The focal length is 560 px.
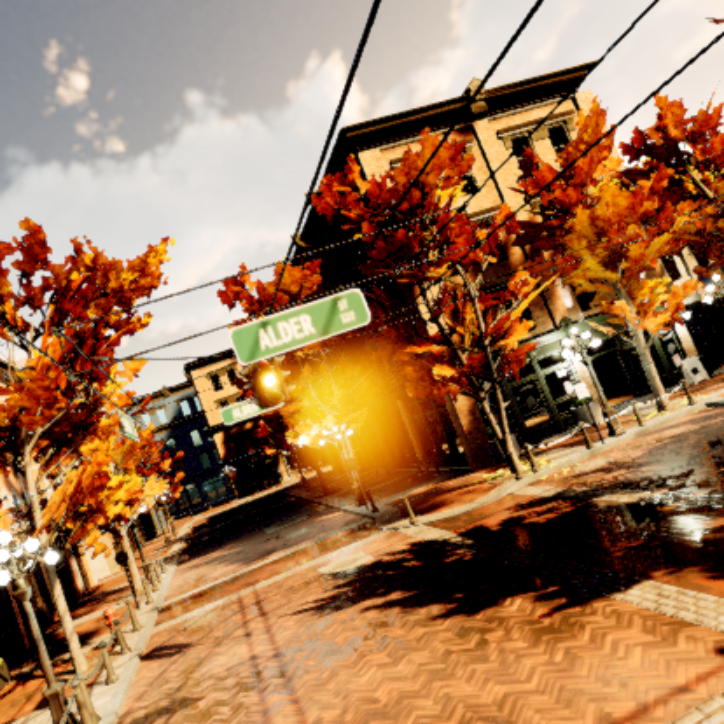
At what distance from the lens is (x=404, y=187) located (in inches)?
666

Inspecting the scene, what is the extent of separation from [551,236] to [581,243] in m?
2.17

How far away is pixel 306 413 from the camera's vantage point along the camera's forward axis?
23.4 meters

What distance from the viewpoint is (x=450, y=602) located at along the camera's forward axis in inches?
380

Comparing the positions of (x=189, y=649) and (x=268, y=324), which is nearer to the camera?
(x=268, y=324)

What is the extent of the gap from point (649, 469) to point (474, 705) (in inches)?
368

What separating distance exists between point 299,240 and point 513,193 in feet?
41.1

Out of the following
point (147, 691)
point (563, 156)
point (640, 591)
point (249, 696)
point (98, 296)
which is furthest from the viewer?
point (563, 156)

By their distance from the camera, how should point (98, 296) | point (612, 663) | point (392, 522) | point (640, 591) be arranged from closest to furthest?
1. point (612, 663)
2. point (640, 591)
3. point (98, 296)
4. point (392, 522)

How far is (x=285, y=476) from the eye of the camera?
52.1 metres

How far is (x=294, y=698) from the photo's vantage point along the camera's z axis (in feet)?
25.8

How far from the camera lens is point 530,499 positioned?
1485 centimetres

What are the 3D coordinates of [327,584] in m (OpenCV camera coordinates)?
(-0.88, 5.43, 13.28)

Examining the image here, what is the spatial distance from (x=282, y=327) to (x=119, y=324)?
34.7ft

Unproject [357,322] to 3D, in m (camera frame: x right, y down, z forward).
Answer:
(-0.09, -0.47, 6.98)

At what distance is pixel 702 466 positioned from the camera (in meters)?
12.7

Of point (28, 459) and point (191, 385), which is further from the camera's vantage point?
point (191, 385)

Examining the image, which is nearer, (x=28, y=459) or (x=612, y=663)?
(x=612, y=663)

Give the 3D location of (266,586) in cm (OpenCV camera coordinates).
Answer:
(-273, 633, 1520)

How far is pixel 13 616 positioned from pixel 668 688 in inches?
781

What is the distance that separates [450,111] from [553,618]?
20813mm

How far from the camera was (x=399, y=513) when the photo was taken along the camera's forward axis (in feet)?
61.1

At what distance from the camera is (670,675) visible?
19.1 ft
